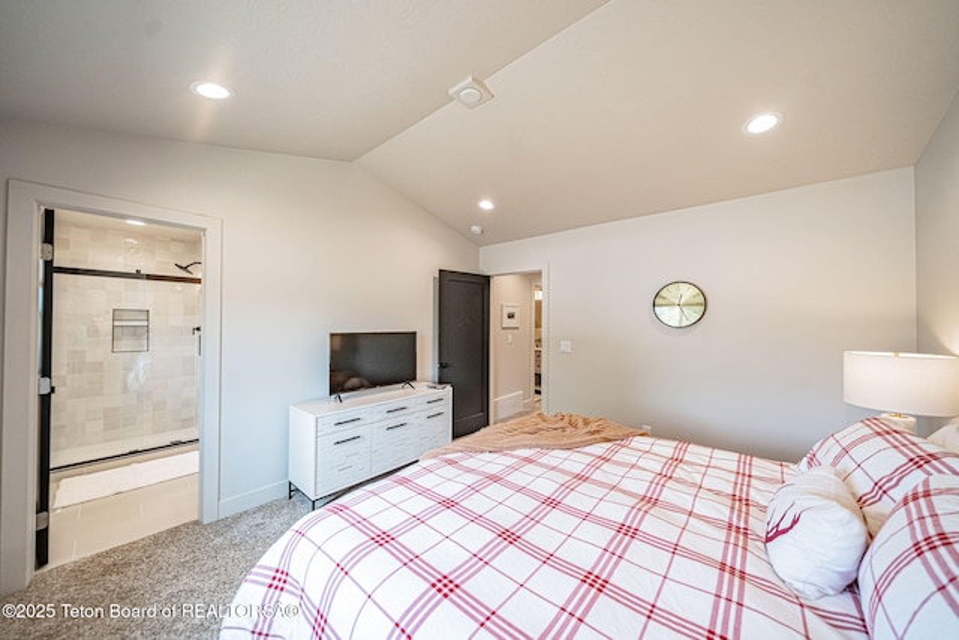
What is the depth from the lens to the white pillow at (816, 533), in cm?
92.1
